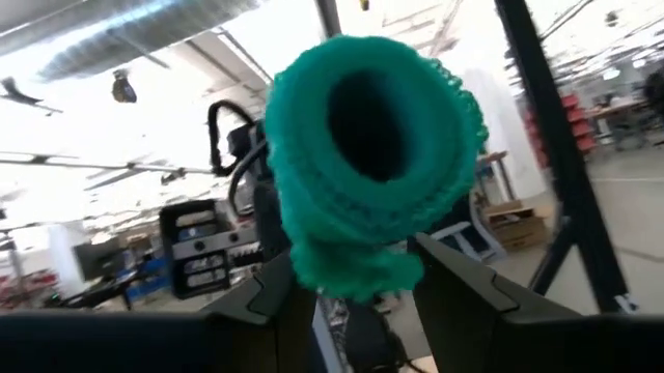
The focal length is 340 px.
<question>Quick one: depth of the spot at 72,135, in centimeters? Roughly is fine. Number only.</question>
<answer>364</answer>
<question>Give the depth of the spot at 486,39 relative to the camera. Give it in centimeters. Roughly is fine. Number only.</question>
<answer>437</answer>
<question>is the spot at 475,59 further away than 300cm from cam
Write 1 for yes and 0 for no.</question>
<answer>1</answer>
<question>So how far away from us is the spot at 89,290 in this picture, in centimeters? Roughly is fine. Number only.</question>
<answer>340</answer>
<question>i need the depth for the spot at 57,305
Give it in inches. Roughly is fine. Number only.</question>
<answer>127</answer>
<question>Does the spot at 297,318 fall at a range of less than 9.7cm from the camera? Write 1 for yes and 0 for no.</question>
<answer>1</answer>
